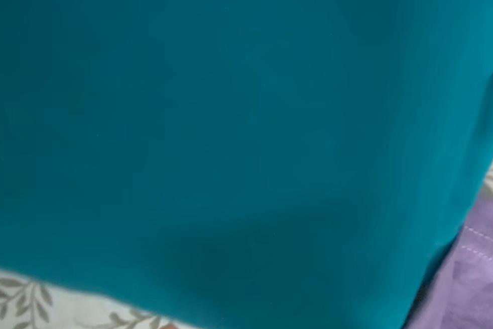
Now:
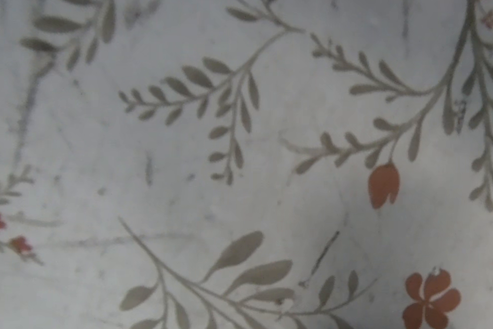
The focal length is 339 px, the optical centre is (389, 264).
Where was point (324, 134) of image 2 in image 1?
[112, 313]
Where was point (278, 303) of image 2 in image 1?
out of view
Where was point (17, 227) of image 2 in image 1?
out of view
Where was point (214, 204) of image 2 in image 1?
out of view
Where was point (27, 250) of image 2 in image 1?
out of view
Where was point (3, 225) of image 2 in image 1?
out of view
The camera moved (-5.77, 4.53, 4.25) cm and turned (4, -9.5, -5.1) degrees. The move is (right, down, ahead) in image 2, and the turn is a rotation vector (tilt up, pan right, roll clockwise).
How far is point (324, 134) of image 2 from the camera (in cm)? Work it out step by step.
In image 1: (112, 313)
Lens distortion: small, but non-square pixels can throw off triangulation
Depth by eye ≈ 8.1 cm
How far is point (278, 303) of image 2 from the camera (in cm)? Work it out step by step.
In image 1: out of view, so can't triangulate
Depth by eye ≈ 8.8 cm
